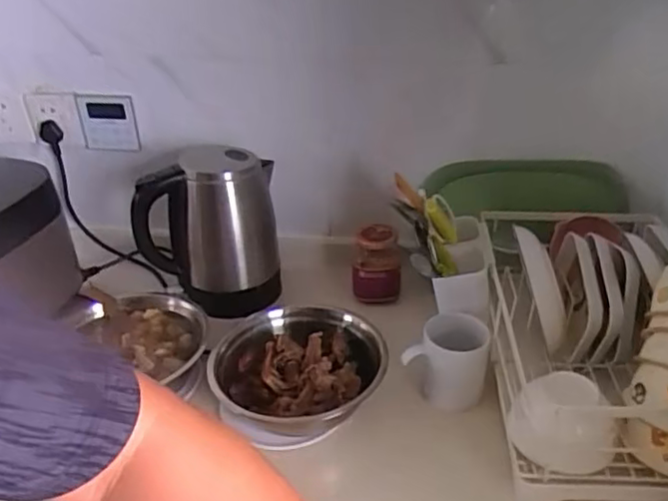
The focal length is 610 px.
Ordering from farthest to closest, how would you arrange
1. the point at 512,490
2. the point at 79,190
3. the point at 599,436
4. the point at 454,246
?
the point at 79,190, the point at 454,246, the point at 512,490, the point at 599,436

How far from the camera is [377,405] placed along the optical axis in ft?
2.560

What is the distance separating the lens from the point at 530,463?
1.971 feet

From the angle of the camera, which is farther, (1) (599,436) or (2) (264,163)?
(2) (264,163)

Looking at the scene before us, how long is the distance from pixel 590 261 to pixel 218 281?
1.666ft

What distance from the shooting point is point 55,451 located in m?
0.320

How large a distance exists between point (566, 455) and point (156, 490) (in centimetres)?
40.4

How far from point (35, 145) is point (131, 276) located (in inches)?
9.81

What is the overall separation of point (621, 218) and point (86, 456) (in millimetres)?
774

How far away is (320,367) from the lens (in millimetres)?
740

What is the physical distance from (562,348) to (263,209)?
447 millimetres

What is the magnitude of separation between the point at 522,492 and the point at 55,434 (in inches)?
19.60

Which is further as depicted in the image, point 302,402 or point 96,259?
point 96,259

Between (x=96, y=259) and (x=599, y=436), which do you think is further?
(x=96, y=259)

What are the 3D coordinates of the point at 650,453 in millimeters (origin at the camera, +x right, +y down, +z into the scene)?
(313, 201, 588)

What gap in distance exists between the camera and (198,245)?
869 mm

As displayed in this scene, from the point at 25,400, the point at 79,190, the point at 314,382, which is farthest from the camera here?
the point at 79,190

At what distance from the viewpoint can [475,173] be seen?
3.066 feet

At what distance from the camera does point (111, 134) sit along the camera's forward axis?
946 millimetres

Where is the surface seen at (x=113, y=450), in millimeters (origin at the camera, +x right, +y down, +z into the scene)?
(-120, 109, 345)

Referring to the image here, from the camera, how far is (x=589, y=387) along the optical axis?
2.007 ft

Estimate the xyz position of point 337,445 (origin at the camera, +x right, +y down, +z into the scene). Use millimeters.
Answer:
(5, 235, 743)

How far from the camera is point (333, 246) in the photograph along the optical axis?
1.022 meters
